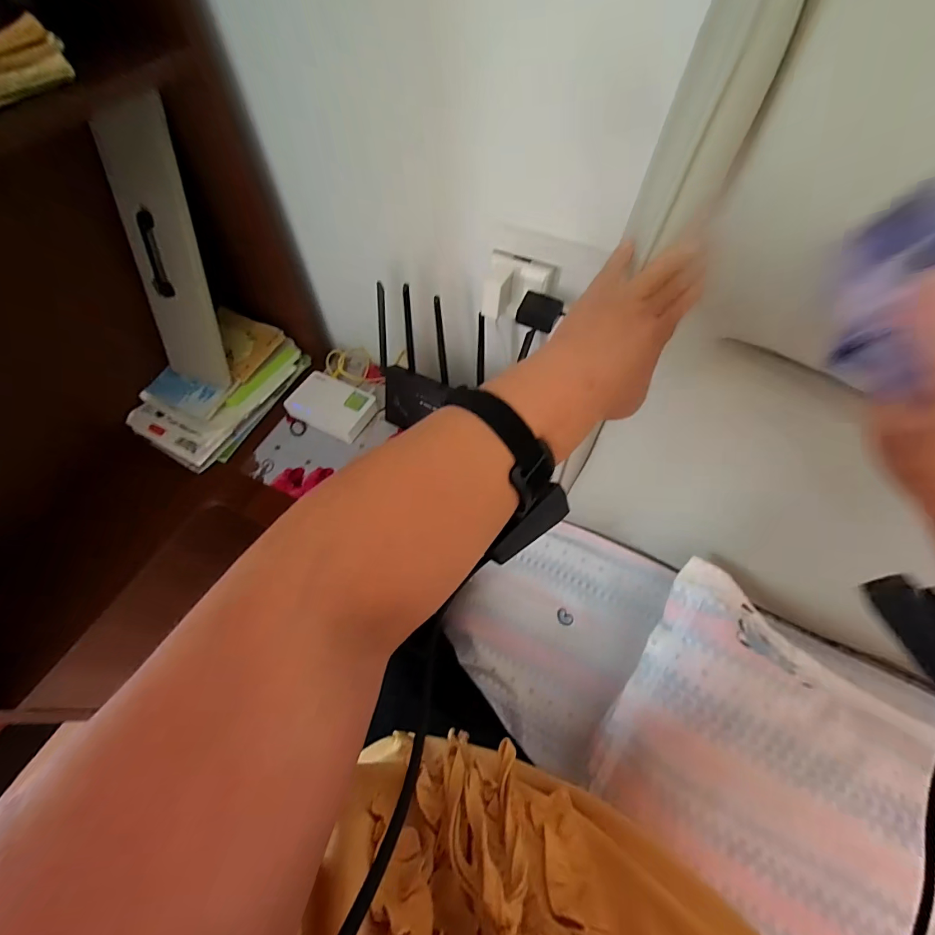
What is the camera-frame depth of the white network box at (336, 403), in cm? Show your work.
Edge pixels: (293, 391), (368, 424)
Real size across the view ≈ 16.4 cm
Size in pixels = √((368 - 293)² + (424 - 391)²) = 82 px
Focal length ≈ 410 px
Depth = focal length × real size / size in pixels = 410 × 16.4 / 82 = 82.0 cm
